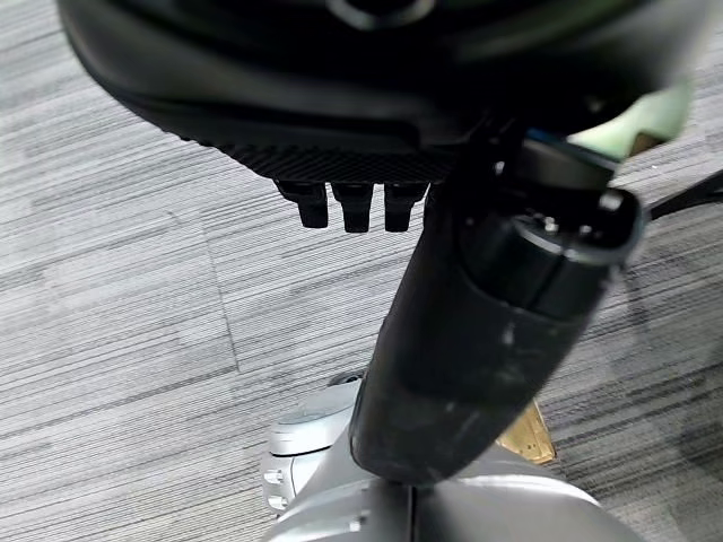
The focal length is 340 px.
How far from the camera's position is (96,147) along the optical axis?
0.685 m

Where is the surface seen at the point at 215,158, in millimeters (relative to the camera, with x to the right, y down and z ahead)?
(-320, -245, 672)

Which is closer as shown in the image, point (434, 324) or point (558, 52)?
point (558, 52)

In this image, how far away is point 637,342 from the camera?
0.592 m

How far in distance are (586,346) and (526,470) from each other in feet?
1.810

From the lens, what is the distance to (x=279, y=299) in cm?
61.9

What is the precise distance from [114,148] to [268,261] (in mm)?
399

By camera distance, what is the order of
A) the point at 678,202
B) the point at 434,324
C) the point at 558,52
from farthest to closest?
the point at 678,202 → the point at 434,324 → the point at 558,52

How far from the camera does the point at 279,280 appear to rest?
2.052 feet

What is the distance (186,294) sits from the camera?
2.059ft

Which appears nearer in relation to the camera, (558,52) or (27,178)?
(558,52)

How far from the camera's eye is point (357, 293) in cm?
61.6

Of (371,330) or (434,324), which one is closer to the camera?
(434,324)

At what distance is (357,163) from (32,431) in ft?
2.764

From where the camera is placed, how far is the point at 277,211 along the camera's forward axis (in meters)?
0.649

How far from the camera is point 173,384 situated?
60.0 centimetres

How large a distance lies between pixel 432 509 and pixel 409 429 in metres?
0.028

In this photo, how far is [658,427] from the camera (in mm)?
563

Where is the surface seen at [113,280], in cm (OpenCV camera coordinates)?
(-49.2, -0.5, 63.6)

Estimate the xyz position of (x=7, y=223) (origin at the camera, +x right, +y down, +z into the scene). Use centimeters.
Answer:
(-73.1, -11.9, 66.3)

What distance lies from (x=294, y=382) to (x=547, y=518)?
1.746ft

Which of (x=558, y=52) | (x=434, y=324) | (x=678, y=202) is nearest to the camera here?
(x=558, y=52)

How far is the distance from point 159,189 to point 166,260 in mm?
145
